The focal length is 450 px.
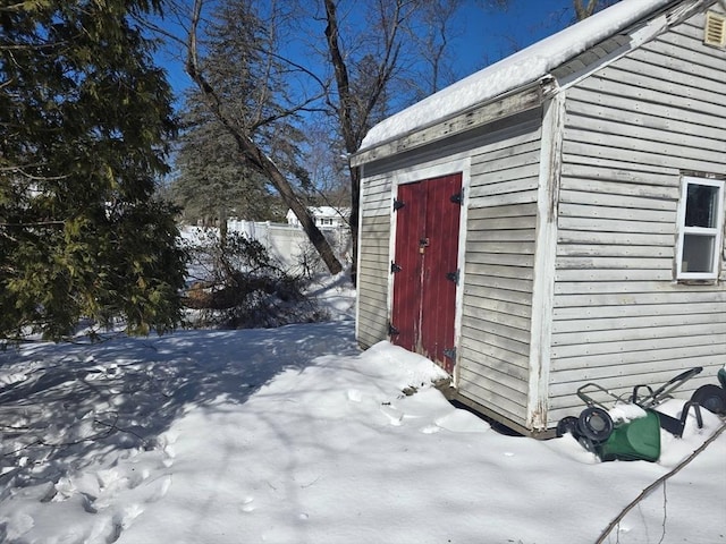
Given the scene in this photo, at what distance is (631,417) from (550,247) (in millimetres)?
1385

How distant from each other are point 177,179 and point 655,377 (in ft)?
78.7

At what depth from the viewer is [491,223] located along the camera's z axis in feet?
13.6

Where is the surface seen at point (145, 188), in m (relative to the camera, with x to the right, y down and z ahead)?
(-1.76, -0.67, 3.66)

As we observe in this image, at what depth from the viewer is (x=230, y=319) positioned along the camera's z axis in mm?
10156

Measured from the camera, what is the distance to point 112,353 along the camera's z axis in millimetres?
6637

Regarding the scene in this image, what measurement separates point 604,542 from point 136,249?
3481mm

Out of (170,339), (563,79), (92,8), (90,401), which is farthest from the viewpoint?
(170,339)

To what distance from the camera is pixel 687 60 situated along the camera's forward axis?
160 inches

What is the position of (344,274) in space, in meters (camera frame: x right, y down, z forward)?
(-0.59, 0.09, 14.36)

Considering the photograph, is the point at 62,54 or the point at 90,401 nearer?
the point at 62,54

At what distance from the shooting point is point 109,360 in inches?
243

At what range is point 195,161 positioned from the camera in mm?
22031

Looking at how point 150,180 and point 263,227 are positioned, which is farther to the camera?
point 263,227

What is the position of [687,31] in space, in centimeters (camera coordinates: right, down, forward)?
(291, -216, 405)

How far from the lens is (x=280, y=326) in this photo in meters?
9.60

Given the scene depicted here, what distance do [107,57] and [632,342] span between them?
4718mm

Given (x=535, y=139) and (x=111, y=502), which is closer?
(x=111, y=502)

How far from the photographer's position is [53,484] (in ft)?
10.6

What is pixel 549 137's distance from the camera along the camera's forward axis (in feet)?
11.6

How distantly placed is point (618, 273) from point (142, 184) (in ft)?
13.2

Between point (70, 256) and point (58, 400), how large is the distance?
8.54ft

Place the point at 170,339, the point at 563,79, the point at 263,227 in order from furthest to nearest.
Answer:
1. the point at 263,227
2. the point at 170,339
3. the point at 563,79
